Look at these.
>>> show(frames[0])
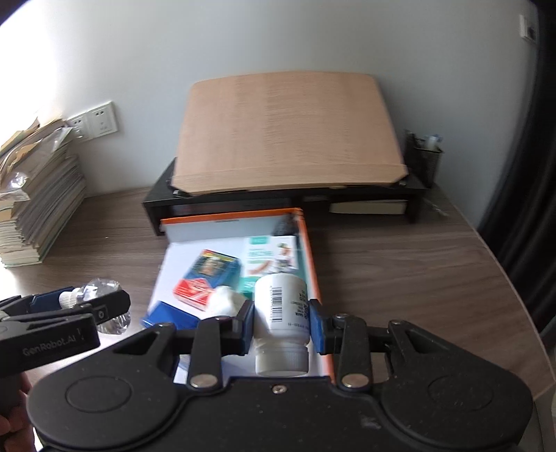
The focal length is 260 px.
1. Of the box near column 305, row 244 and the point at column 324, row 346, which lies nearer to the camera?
The point at column 324, row 346 is closer to the camera.
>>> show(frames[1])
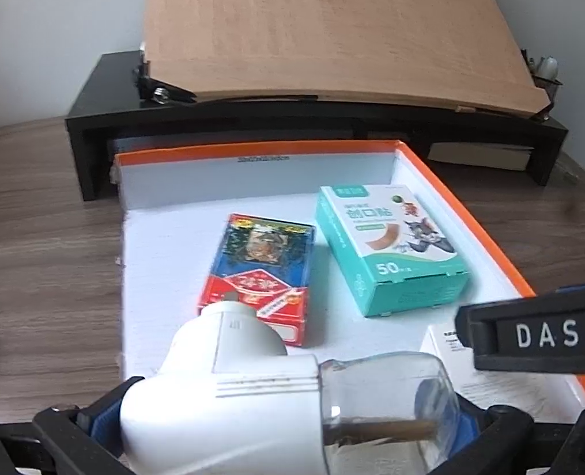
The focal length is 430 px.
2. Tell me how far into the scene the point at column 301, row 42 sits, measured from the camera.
Maybe 32.8 centimetres.
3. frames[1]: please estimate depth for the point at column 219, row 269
Maybe 24.2 centimetres.
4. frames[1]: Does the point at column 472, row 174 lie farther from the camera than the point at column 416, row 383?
Yes.
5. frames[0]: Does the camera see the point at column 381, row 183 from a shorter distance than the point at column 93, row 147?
Yes.
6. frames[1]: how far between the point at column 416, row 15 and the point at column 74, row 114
Somewhere around 32.1 centimetres.
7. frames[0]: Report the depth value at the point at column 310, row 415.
I'd estimate 4.6 centimetres.
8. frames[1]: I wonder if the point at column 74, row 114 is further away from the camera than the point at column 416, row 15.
No.
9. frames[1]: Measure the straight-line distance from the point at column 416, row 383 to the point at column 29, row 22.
roughly 52.3 centimetres
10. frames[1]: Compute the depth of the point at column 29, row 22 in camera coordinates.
38.0 centimetres.
